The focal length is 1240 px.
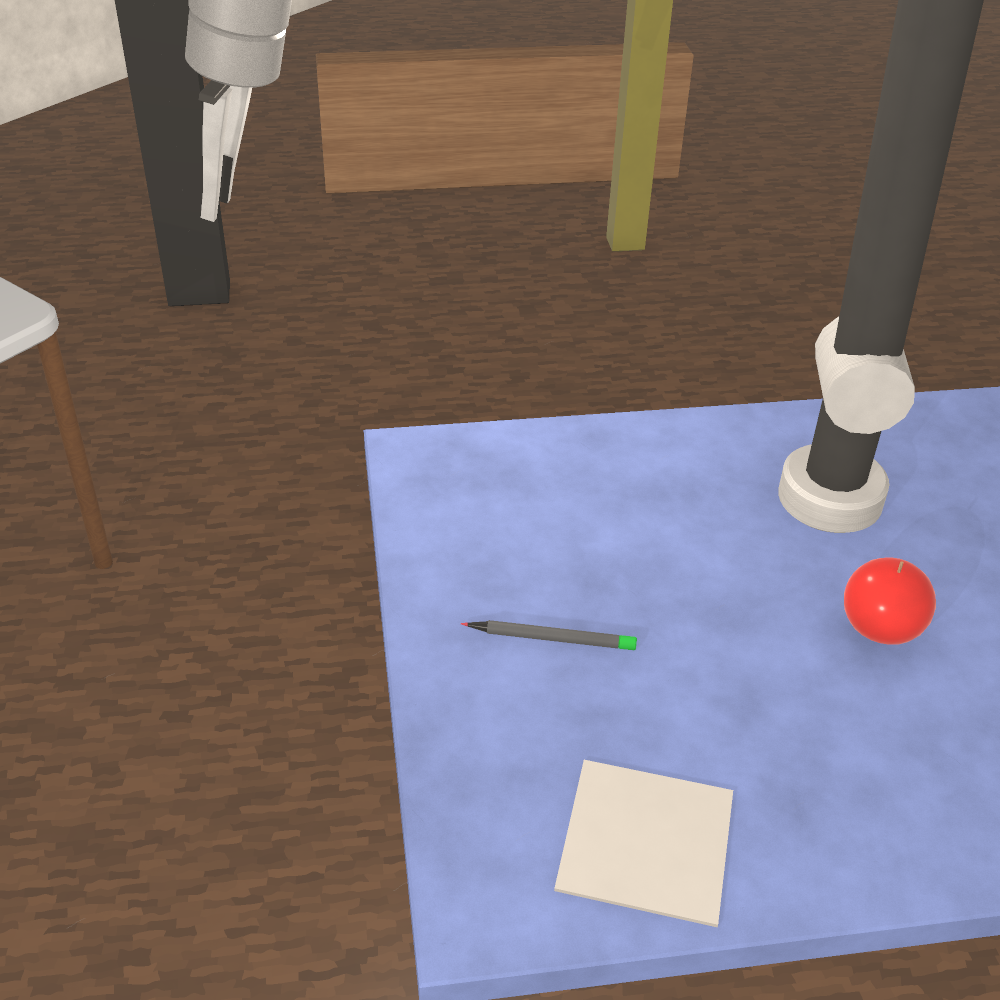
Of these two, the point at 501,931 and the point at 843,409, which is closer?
the point at 501,931

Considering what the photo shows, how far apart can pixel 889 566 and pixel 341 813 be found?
0.892 meters

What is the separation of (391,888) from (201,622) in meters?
0.546

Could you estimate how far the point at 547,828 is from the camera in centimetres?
86.6

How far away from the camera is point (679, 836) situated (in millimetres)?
859

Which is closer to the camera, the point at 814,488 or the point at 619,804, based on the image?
the point at 619,804

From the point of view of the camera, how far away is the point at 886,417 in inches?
40.44

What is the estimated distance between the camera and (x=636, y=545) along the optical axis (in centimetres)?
108.9

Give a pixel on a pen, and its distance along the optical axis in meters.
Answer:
[555,634], 0.993 meters

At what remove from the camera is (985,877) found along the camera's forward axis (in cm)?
84.5

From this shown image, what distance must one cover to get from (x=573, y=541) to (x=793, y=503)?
0.202 m

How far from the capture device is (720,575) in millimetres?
1063

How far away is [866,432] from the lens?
1.039 meters

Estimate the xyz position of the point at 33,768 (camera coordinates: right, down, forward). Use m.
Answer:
(-0.625, 0.360, 1.657)

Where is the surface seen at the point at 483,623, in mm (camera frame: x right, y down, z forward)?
(-13, 100, 1000)

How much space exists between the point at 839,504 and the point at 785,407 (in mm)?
191

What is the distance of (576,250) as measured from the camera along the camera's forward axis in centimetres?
274.5

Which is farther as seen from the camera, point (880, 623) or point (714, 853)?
point (880, 623)
